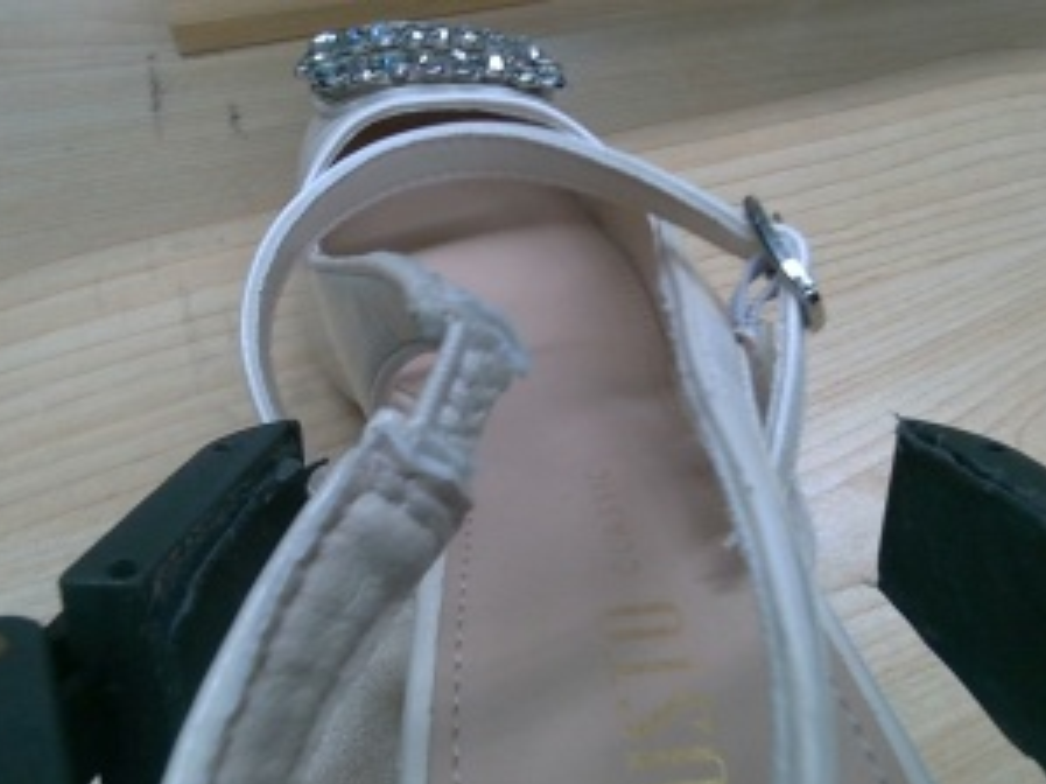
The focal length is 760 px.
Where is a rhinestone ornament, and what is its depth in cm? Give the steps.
Location: (362, 61)
Opposite edges: (302, 62), (547, 57)
Span in the image = √((547 - 302)² + (62 - 57)²) = 245 px
True span ≈ 5.4 cm
Distance = focal length × true span / span in the image = 760 × 5.4 / 245 = 16.8 cm
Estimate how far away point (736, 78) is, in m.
0.245
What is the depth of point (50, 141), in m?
0.208
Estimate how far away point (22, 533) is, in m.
0.145
